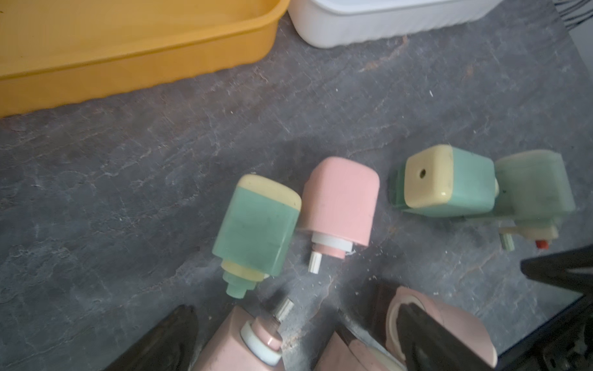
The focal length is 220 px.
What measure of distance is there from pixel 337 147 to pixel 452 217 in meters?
0.17

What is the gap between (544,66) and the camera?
0.37 m

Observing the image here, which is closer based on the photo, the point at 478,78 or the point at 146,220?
the point at 146,220

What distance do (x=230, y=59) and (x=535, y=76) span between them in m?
0.48

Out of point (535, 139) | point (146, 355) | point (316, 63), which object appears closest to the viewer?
point (146, 355)

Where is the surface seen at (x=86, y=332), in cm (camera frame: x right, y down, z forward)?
(-18.9, 12.4, 19.1)

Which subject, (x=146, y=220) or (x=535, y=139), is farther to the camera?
(x=535, y=139)

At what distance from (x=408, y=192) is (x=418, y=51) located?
0.22m

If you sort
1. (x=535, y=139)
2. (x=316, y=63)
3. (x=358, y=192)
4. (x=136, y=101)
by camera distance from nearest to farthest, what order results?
(x=358, y=192) < (x=136, y=101) < (x=316, y=63) < (x=535, y=139)

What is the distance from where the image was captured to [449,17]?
1.002 ft

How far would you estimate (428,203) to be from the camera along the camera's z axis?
0.21 metres

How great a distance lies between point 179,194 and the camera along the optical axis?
22.7 cm

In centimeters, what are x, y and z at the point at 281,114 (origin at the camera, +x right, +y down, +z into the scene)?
(-1.8, -8.0, 26.6)

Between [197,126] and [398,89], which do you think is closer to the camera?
[197,126]

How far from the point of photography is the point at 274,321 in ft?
0.63

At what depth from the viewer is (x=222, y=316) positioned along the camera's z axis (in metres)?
0.21

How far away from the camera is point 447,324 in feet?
0.54

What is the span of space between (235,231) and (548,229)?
30.3 centimetres

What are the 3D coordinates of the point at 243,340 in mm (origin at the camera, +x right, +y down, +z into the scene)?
(-38, 104, 153)

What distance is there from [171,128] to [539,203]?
38.3 cm

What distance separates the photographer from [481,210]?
20.9 cm

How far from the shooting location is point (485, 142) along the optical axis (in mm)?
319

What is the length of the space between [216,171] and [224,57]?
4.40 inches
